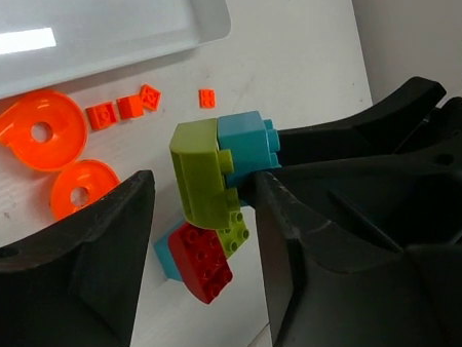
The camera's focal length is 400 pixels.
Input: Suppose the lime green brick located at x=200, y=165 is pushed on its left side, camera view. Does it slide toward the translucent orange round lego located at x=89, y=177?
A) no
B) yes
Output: A)
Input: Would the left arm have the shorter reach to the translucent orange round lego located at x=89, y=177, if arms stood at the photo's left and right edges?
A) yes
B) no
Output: A)
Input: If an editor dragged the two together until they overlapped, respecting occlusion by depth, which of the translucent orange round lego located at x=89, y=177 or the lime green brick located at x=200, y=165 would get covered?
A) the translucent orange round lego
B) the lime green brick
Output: A)
